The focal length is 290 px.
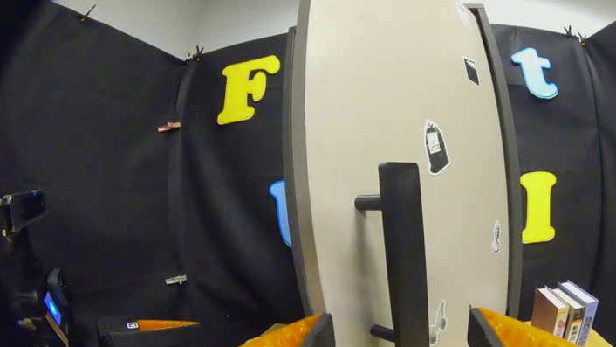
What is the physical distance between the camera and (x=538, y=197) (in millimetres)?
739

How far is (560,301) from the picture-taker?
0.368m

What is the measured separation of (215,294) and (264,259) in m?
0.351

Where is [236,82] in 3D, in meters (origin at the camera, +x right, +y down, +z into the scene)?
(-0.328, -0.433, 1.135)

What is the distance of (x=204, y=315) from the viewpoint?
107.1cm

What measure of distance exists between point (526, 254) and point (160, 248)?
56.74 inches

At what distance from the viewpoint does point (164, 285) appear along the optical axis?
39.00 inches

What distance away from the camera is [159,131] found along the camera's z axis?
111.8cm

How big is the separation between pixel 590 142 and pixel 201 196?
1591mm

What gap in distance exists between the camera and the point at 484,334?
86 millimetres

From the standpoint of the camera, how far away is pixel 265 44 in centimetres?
112.9

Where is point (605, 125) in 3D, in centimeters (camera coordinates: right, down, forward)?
(111.0, -25.1, 60.3)

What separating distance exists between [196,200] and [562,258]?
1.493 metres

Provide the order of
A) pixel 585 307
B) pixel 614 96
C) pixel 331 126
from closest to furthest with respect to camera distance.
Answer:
1. pixel 331 126
2. pixel 585 307
3. pixel 614 96

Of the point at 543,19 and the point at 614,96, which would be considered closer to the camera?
the point at 614,96

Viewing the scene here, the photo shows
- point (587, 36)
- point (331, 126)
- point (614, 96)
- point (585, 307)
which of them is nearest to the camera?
point (331, 126)

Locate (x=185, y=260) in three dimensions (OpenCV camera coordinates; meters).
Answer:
(-0.564, 0.404, 1.099)

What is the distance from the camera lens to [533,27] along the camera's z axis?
0.772 metres

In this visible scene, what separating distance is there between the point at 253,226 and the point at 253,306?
385mm

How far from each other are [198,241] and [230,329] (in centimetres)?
46.6

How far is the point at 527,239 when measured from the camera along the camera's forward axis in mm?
745

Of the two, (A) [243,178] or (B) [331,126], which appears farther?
(A) [243,178]

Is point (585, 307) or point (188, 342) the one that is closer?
point (585, 307)
